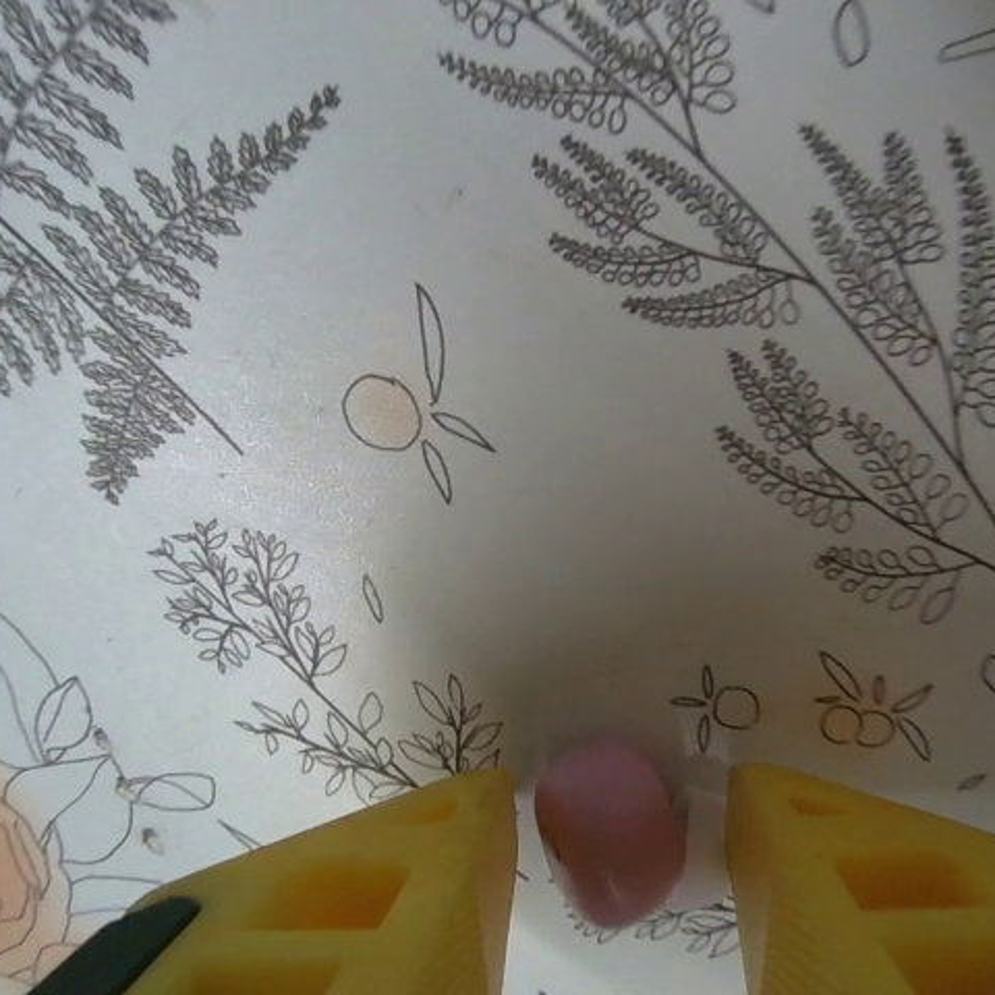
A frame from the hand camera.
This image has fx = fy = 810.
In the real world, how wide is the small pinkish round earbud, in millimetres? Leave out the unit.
16

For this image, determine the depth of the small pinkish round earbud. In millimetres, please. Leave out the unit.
90

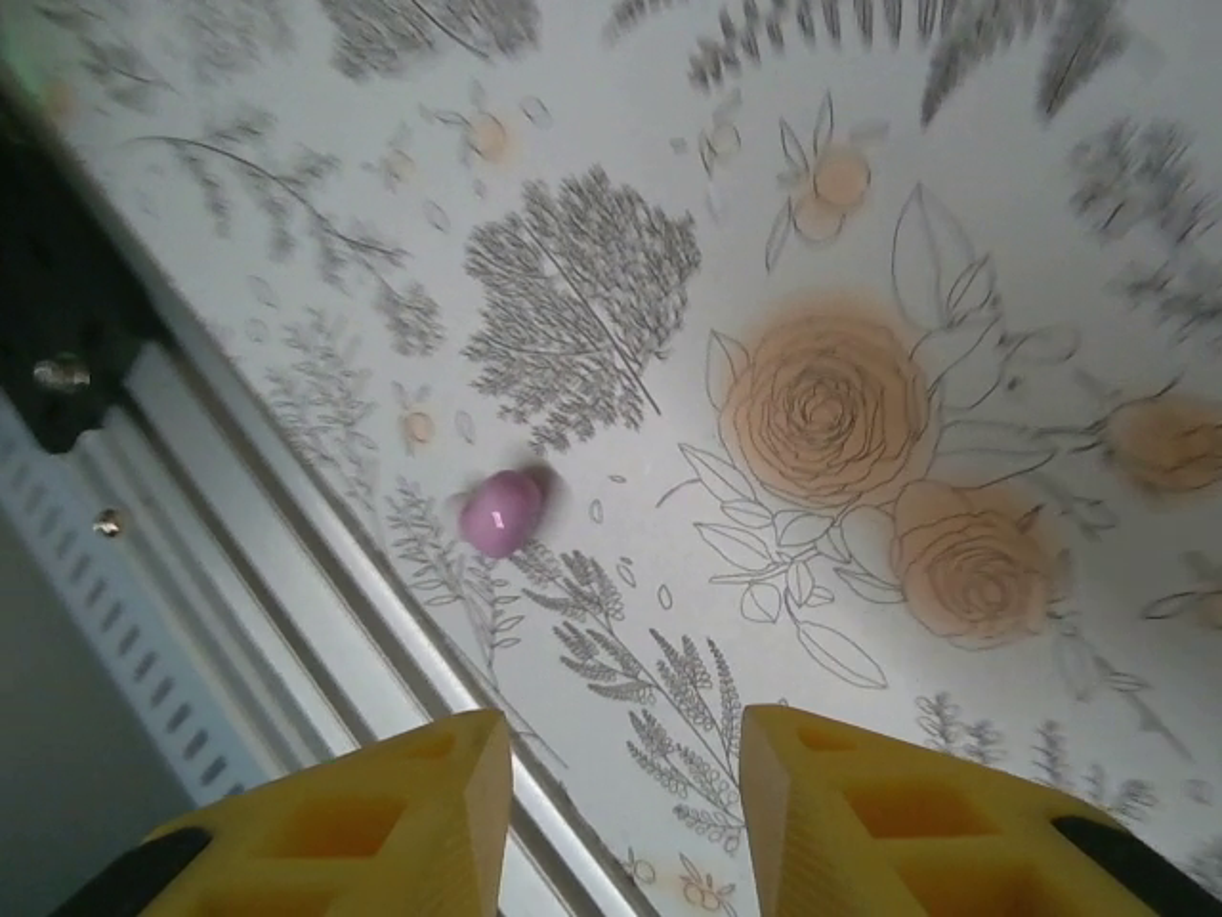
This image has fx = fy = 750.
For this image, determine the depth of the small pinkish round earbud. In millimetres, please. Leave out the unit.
168

